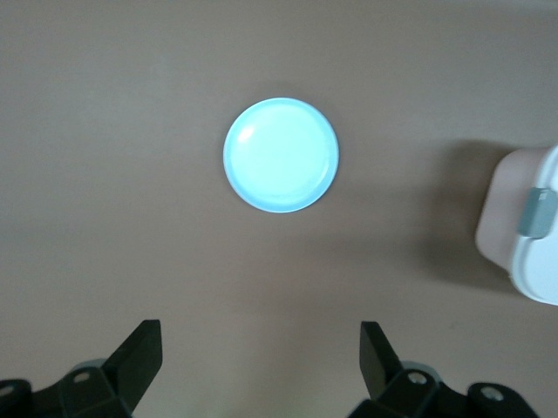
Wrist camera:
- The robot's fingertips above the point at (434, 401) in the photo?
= yes
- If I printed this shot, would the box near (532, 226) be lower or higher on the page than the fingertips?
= higher
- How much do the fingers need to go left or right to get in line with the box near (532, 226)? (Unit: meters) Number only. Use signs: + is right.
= 0.337
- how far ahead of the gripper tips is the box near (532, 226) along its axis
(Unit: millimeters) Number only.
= 276
